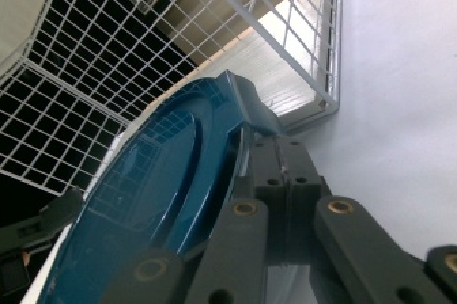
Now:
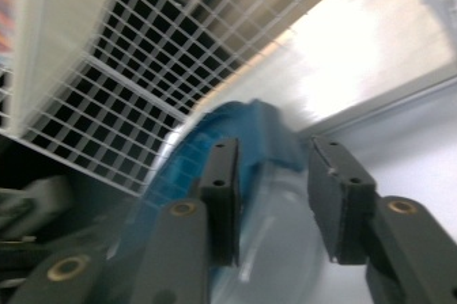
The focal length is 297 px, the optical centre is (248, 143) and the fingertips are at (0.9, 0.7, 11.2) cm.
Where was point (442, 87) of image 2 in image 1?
[311, 120]
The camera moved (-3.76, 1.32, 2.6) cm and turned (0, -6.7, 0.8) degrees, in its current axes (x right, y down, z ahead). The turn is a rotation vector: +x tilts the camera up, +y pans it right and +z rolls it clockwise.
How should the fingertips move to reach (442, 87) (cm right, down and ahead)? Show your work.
Same point in image 1: (311, 120)
Lens distortion: small
Without the rotation = (311, 120) rotated by (0, 6.7, -0.8) degrees = (348, 118)
Shift in x = 348 - 442 = -94 px
Pixels from centre = 348 - 248 = 100 px
Depth = (focal length × move right - pixels from centre × move ahead) / shift = (297 × (-3.76) - 100 × 2.6) / (-94) = (-1116.72 - 260) / (-94) = -1376.72 / (-94) = 14.6 cm
Right of the camera = (x - centre x) × depth / focal length = (442 - 248) × 14.6 / 297 = 9.5 cm
Down from the camera = (y - centre y) × depth / focal length = (87 - 143) × 14.6 / 297 = -2.8 cm
Offset = (right, down, depth) - fingertips = (9.5, -2.8, 14.6) - (0.9, 0.7, 11.2) = (8.6, -3.5, 3.4) cm
Between the fingers? no
